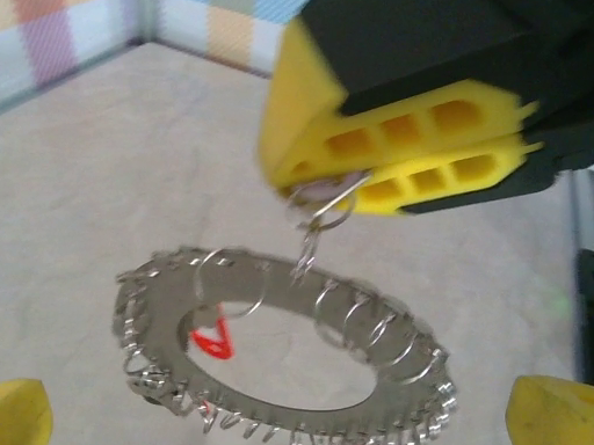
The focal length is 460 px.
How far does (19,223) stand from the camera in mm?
438

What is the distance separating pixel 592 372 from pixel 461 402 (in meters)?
0.130

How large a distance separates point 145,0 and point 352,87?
829mm

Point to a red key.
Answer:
[212, 341]

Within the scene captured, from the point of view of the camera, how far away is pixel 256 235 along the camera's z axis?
478 mm

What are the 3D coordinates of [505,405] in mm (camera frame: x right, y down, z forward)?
(170, 150, 377)

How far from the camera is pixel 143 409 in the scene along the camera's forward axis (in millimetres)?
324

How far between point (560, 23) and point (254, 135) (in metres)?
0.559

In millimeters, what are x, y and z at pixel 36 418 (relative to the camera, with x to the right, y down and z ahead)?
(-52, 39, 87)

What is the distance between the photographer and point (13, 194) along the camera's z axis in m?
0.466

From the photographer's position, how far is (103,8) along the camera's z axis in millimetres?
731

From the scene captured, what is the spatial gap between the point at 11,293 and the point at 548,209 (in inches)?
24.23

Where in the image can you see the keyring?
(154,325)

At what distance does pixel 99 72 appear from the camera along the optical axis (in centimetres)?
69.1

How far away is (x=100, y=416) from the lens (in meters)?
0.315

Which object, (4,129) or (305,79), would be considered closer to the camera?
(305,79)

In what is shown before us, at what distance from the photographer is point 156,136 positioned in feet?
1.920

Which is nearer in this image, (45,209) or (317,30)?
(317,30)

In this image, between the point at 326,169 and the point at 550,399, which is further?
the point at 326,169
